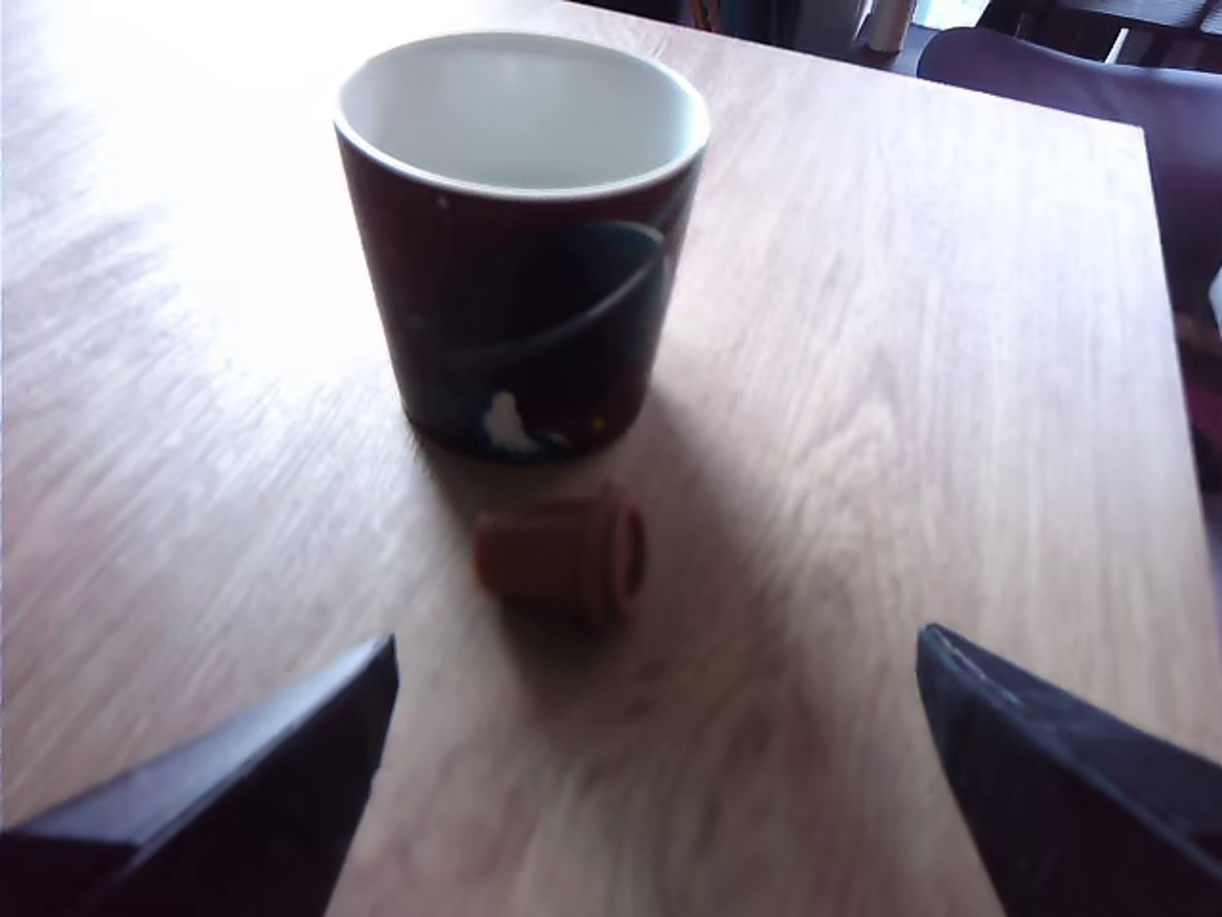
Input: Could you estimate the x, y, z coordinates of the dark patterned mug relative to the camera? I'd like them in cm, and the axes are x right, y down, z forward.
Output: (-1.8, -4.3, 16.9)
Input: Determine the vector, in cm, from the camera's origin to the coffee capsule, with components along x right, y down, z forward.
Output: (-1.0, 2.0, 17.6)
